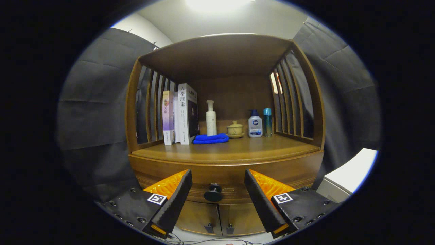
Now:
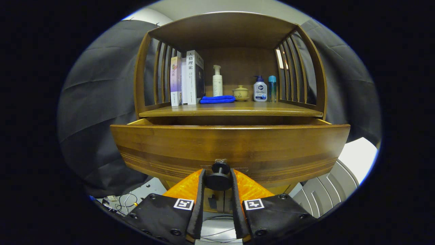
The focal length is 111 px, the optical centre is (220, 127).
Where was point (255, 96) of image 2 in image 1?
[250, 132]
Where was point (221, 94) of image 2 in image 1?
[214, 132]
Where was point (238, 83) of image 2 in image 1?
[233, 118]
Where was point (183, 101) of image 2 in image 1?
[176, 140]
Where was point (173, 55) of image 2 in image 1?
[166, 86]
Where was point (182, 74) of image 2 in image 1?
[175, 110]
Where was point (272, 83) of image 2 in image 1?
[267, 116]
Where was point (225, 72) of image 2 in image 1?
[219, 105]
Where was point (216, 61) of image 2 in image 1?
[210, 93]
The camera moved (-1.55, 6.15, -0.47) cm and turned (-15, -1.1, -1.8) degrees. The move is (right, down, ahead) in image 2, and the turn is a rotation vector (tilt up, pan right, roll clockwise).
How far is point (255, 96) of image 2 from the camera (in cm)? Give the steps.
In image 1: (250, 132)
Lens distortion: too large to triangulate
Estimated depth ≈ 47.4 cm
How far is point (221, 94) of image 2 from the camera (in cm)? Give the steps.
In image 1: (214, 132)
Lens distortion: too large to triangulate
Estimated depth ≈ 47.3 cm
